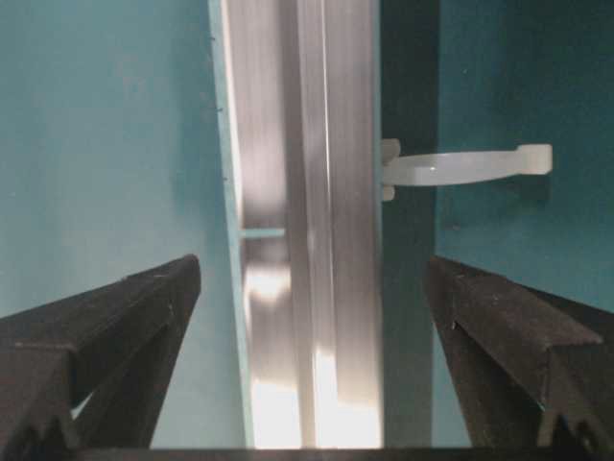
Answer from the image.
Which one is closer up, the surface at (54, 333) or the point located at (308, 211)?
surface at (54, 333)
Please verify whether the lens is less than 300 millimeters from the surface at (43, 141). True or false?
True
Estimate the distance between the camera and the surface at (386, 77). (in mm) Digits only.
176
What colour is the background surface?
Teal, or blue-green
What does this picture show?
Two dark gripper fingers reach in from the bottom corners around a long, shiny metallic strip, with a small translucent whitish piece sticking out to its right, against a teal background.
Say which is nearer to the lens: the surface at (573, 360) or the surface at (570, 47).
surface at (573, 360)
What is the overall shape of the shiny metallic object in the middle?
Long, straight and narrow
